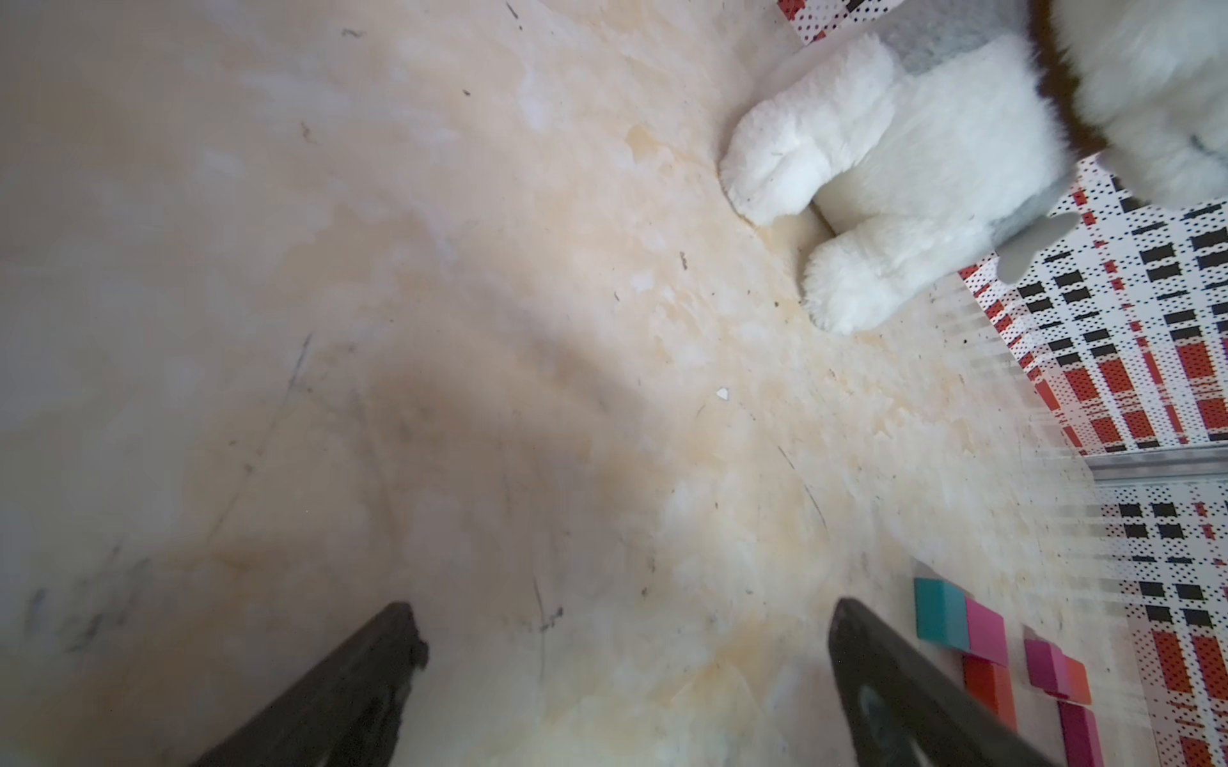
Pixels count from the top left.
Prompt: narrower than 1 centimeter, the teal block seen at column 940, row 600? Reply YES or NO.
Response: NO

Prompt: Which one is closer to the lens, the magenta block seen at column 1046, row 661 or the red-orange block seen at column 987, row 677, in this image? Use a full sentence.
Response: In this photo, of the magenta block seen at column 1046, row 661 and the red-orange block seen at column 987, row 677, the one closer to the camera is the red-orange block.

